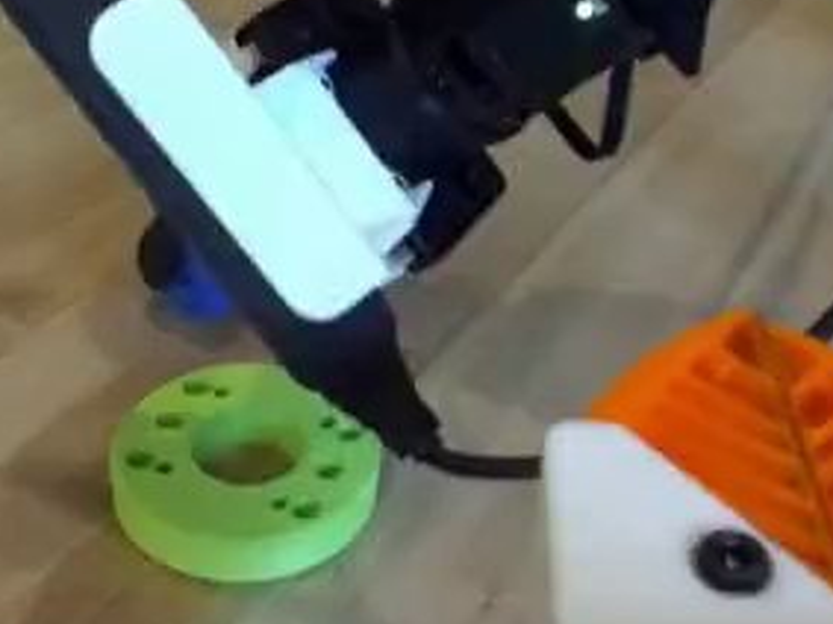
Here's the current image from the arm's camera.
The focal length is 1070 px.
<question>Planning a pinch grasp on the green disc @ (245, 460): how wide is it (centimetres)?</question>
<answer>8.6 centimetres</answer>
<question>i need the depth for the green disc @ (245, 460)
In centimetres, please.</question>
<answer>38.1 centimetres</answer>
